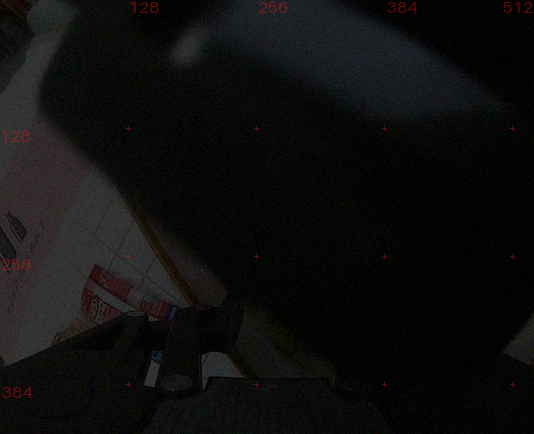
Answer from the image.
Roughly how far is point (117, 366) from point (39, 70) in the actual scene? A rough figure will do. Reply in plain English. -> Measured in 3D, the distance from point (117, 366) to point (39, 70) is 0.83m.
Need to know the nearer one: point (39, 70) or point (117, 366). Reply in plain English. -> From the camera's viewpoint, the closer of point (39, 70) and point (117, 366) is point (117, 366).
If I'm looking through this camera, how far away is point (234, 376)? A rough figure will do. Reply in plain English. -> Relative to the camera, point (234, 376) sits at a depth of 0.24m.
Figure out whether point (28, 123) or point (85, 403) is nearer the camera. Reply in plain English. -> Measured from the camera, the closer of point (85, 403) and point (28, 123) is point (85, 403).
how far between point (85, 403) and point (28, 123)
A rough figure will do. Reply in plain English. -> The estimated distance from point (28, 123) to point (85, 403) is 0.66m.
